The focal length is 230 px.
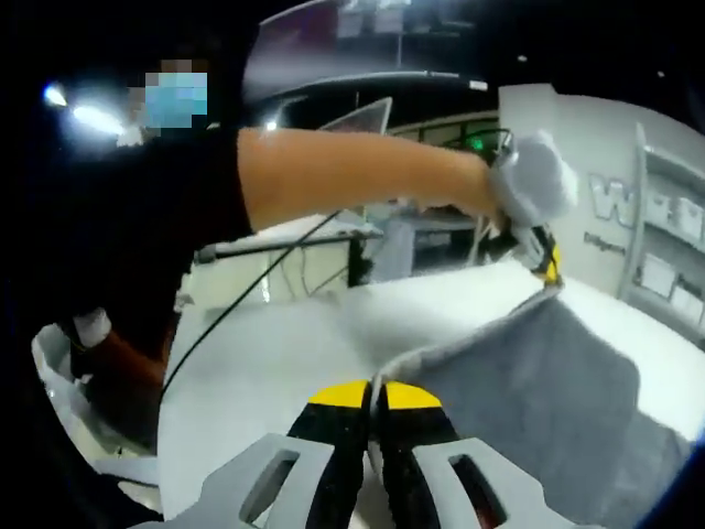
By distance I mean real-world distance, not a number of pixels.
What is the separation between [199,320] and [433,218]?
2.201 m

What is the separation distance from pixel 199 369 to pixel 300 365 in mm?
129

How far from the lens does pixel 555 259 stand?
22.0 cm

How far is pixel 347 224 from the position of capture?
1.322 feet

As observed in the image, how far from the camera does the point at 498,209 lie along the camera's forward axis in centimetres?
18.9

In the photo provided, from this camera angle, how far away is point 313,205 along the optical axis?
6.98 inches

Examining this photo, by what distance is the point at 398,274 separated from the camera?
2251mm

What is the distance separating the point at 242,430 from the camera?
0.153 metres

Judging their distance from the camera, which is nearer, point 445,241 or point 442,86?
point 442,86

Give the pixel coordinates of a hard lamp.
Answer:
(83, 112)

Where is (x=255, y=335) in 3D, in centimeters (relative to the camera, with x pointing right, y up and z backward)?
(-15.9, -8.5, -29.5)

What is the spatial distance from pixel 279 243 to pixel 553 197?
0.334 meters

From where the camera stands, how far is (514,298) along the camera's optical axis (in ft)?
1.562

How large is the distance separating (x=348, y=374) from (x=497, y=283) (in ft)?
1.622

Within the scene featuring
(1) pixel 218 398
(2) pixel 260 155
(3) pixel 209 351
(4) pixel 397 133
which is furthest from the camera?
(4) pixel 397 133

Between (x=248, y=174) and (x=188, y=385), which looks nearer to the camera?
(x=248, y=174)

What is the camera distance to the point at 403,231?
2102 mm

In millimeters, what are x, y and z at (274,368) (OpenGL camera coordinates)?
(-107, -108, -240)
